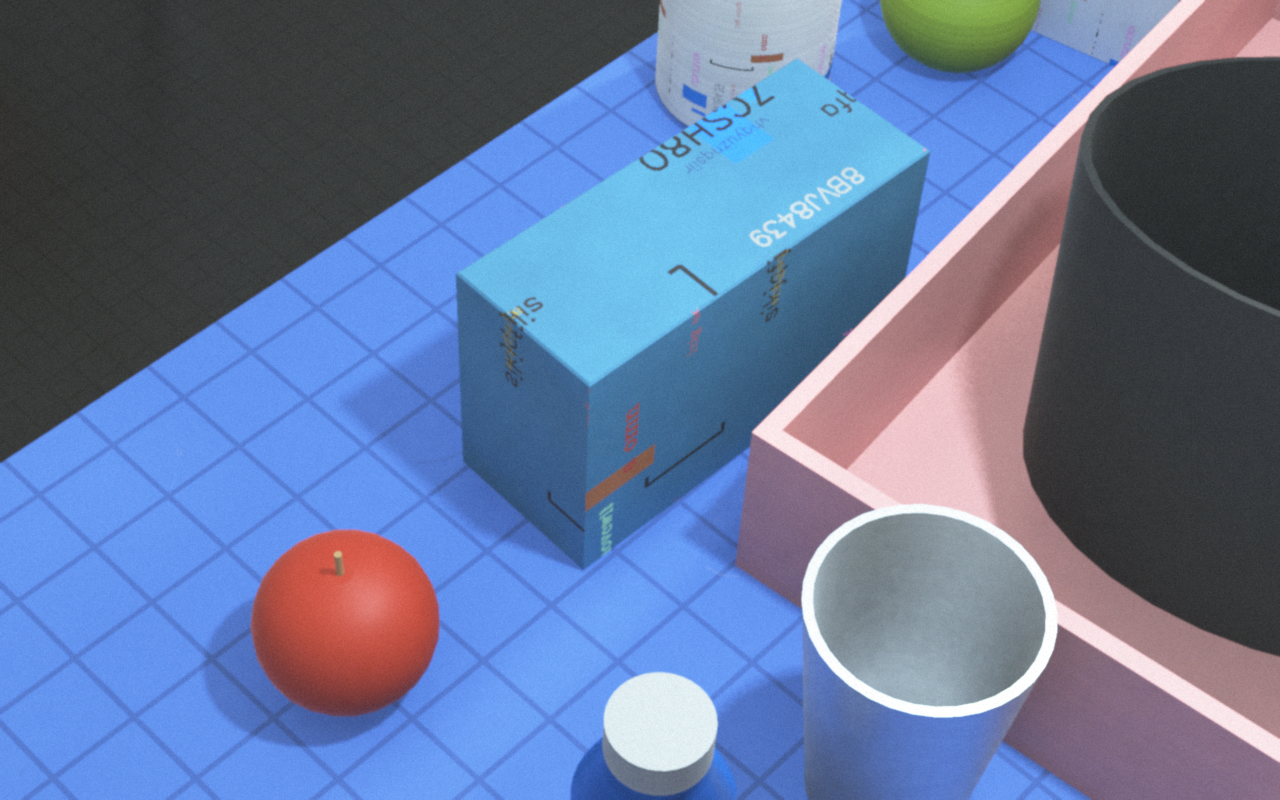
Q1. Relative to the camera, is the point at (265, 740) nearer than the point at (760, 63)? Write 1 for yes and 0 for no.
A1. 1

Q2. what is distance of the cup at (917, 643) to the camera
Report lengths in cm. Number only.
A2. 68.3

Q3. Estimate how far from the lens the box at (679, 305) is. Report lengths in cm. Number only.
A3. 69.5

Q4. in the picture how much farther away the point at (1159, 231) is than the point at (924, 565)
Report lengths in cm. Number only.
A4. 11.7

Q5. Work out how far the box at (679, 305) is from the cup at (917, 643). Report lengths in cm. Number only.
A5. 13.3

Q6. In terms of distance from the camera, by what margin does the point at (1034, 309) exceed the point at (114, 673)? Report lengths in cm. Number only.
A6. 11.9

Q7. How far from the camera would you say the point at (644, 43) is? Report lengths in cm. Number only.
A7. 93.1

